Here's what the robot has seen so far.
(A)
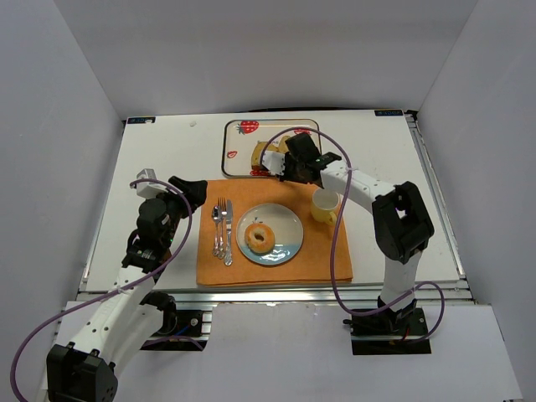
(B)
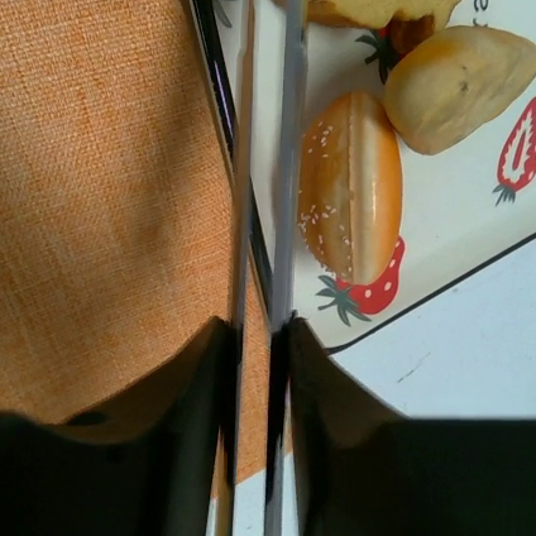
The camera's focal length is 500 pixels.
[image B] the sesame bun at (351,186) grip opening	0.044m
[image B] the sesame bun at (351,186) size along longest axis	0.081m
